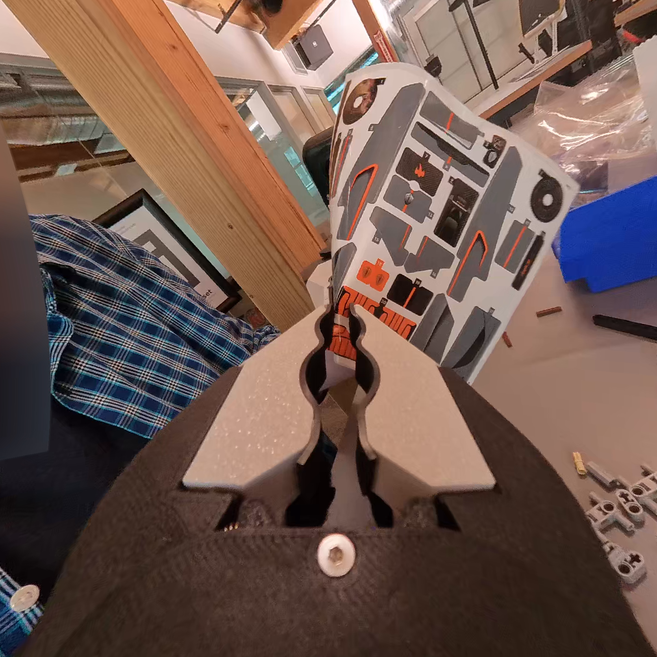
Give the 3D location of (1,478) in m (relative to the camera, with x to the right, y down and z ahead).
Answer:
(-0.203, 0.095, 0.205)

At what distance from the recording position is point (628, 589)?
15.2 centimetres

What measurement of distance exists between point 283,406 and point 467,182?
0.429ft

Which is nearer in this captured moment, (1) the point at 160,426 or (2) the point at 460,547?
(2) the point at 460,547

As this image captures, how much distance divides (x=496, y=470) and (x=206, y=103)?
777 mm

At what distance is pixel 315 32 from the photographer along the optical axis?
504.0 cm

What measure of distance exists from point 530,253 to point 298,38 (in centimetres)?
663.7

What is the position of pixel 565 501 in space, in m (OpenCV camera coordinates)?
(0.046, 0.034, 0.058)

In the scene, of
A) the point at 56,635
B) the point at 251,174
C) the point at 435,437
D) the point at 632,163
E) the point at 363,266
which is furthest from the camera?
the point at 251,174

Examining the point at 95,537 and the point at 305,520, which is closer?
the point at 95,537

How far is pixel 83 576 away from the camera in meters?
0.05

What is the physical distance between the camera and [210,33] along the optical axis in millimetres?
3355

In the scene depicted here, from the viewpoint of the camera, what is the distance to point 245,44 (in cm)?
388.8

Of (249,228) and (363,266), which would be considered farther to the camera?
(249,228)

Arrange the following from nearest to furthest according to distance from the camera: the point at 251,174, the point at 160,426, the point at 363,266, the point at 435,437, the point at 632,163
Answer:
the point at 435,437 → the point at 363,266 → the point at 160,426 → the point at 632,163 → the point at 251,174

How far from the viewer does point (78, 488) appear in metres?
0.22

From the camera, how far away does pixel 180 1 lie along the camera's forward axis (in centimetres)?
309.0

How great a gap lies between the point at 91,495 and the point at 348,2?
664.7 centimetres

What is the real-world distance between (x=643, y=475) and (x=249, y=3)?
18.905ft

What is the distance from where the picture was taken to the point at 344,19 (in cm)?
494.6

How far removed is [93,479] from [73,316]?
14.7 centimetres

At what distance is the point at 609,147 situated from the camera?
12.52 inches

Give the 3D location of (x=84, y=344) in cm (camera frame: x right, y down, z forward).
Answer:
(-20.9, 1.5, 28.3)
